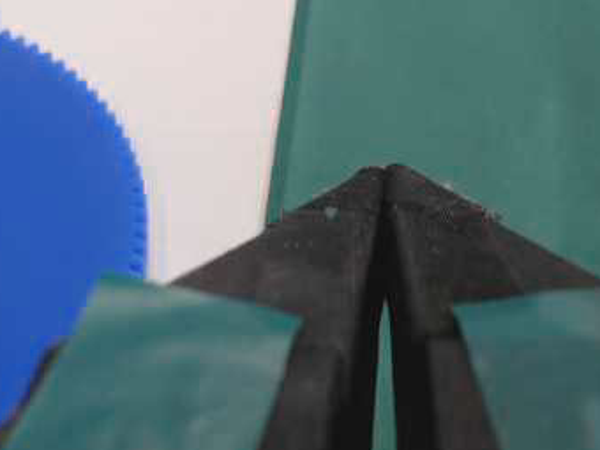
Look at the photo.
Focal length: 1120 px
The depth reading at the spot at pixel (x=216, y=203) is 0.308 m.
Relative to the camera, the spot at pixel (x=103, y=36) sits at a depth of 0.343 m.
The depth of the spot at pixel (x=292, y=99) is 0.339 m.
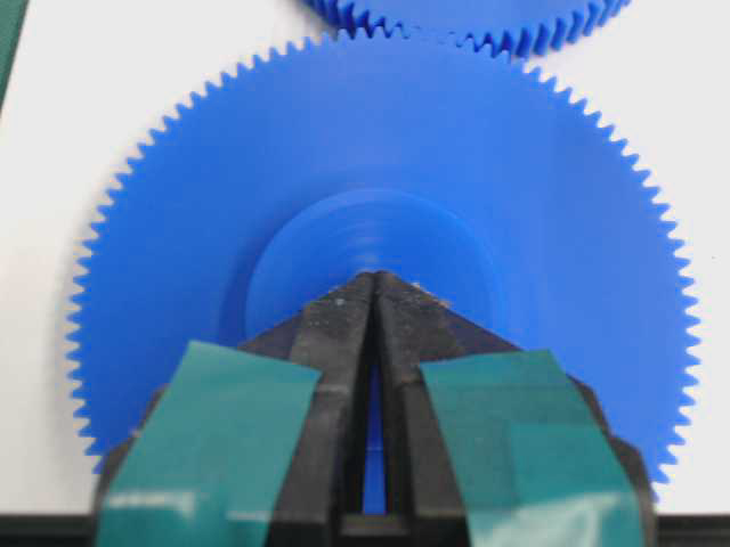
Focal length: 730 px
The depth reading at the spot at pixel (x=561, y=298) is 0.170 m.
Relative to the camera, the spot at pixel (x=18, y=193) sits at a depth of 0.181 m.
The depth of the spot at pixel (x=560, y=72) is 0.177 m.
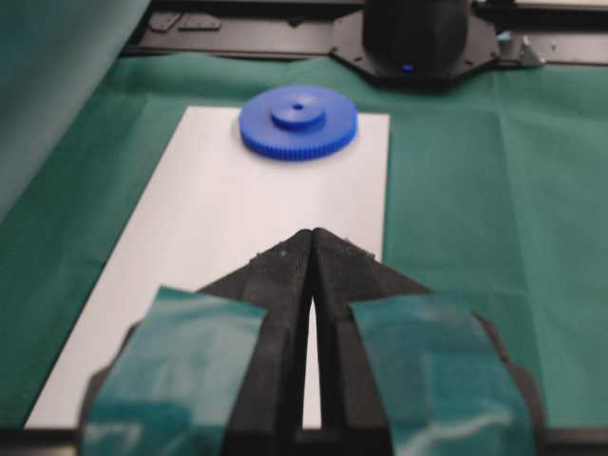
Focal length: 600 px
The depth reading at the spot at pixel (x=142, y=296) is 0.483 m.
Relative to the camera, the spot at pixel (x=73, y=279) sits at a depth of 0.505 m.
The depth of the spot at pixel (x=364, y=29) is 0.760 m.
